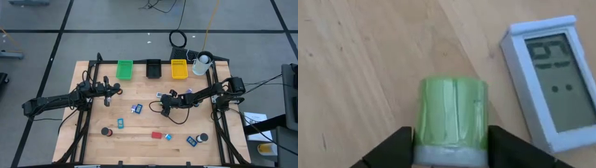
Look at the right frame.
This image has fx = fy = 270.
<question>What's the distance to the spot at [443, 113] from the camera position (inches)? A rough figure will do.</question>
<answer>4 in</answer>
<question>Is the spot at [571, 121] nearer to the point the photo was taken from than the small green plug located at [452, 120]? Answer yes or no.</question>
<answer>no</answer>
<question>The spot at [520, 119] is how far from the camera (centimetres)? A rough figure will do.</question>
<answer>13 cm</answer>
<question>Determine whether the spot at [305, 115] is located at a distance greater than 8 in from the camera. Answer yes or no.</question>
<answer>no</answer>
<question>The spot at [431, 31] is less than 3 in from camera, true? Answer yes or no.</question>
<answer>no</answer>
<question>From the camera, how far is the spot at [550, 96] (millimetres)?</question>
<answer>125 mm</answer>
